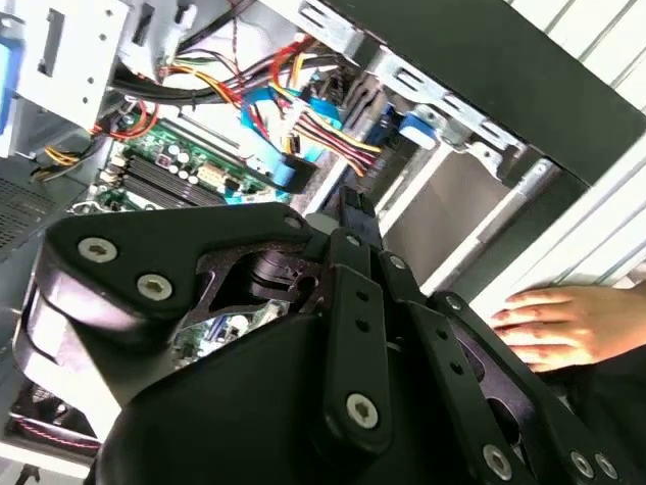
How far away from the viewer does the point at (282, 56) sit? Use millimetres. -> Maybe 197 millimetres.
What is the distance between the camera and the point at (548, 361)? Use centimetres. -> About 43.5 centimetres from the camera.
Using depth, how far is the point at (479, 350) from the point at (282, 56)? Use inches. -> Looks like 6.4 inches.
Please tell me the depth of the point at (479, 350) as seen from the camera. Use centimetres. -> Approximately 10.9 centimetres.
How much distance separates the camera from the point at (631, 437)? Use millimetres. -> Its depth is about 597 millimetres.
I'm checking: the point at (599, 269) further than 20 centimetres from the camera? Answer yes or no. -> yes
